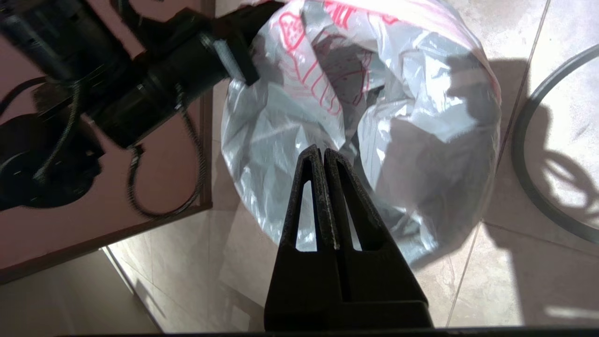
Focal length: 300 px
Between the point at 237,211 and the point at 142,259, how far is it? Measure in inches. It comes to 23.5 inches.
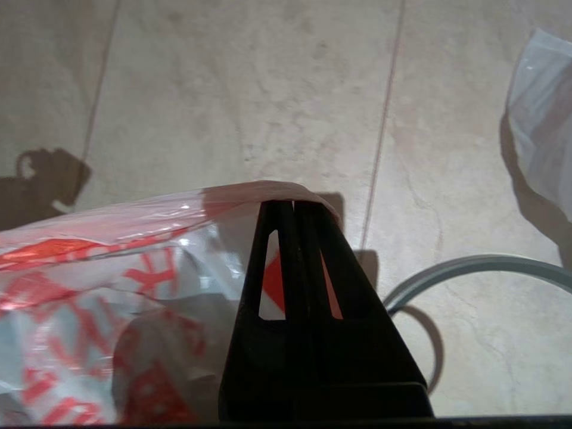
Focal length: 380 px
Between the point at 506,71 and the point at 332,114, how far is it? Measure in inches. It comes to 6.4 inches.
